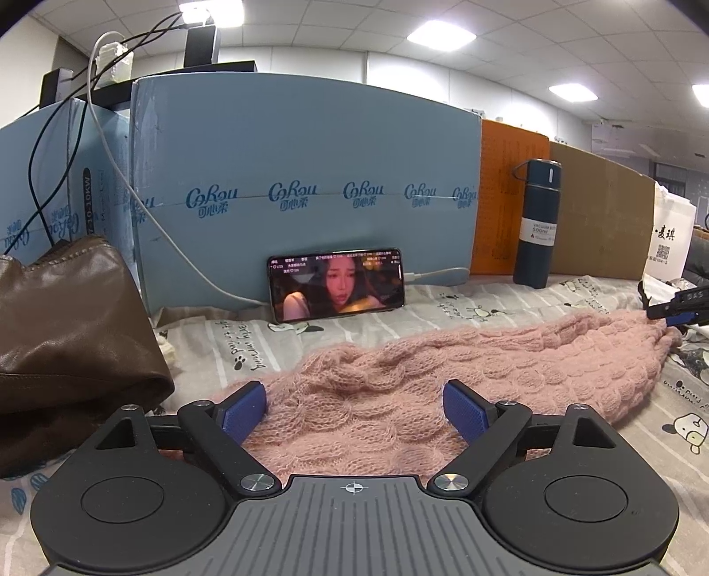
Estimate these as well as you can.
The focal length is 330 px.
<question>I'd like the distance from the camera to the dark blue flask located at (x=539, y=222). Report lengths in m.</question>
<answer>0.47 metres.</answer>
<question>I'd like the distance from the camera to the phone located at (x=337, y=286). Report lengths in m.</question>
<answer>0.36 metres.</answer>
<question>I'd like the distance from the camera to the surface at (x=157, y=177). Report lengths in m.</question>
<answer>0.26 metres.</answer>
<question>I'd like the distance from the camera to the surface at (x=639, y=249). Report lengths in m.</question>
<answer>0.60 metres.</answer>
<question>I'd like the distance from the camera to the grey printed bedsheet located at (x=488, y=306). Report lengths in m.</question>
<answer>0.41 metres.</answer>
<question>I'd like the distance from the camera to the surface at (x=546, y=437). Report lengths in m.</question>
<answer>0.08 metres.</answer>
